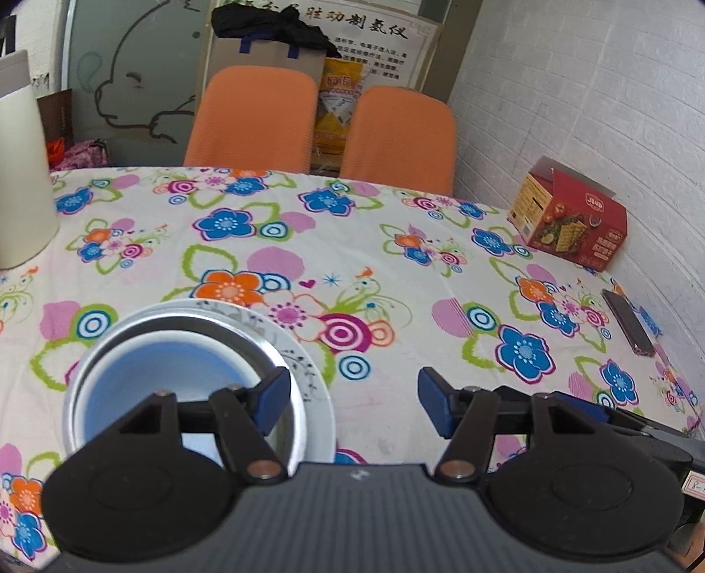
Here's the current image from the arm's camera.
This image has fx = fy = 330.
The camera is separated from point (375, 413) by 9.6 inches.
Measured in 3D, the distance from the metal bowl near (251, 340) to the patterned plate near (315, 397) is 2.2 inches.
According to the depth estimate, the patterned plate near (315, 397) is 8.0 inches from the camera.
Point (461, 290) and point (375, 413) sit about 8.4 inches from each other.
